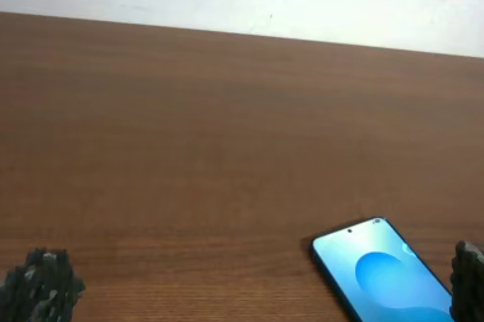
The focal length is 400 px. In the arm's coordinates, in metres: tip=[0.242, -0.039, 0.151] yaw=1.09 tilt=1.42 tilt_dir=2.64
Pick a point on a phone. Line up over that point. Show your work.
Phone: pixel (394, 295)
Going straight down, the gripper lands: below the picture
Gap right in the picture: about 0.114 m
Gap up in the picture: about 0.103 m
Picture right, in the arm's axes = (cos(yaw), sin(yaw)) = (cos(1.09), sin(1.09)) = (0.462, 0.887)
Picture up, in the arm's axes = (-sin(yaw), cos(yaw)) = (-0.887, 0.462)
Move = gap right * picture right + gap up * picture up = 0.114 * (0.462, 0.887) + 0.103 * (-0.887, 0.462) = (-0.039, 0.149) m
New position = tip + move = (0.242, -0.039) + (-0.039, 0.149) = (0.203, 0.110) m
Distance to move = sqrt((-0.039)^2 + 0.149^2) = 0.154 m
Lined up before moving (within 0.02 m)? 0.154 >= 0.02, so no
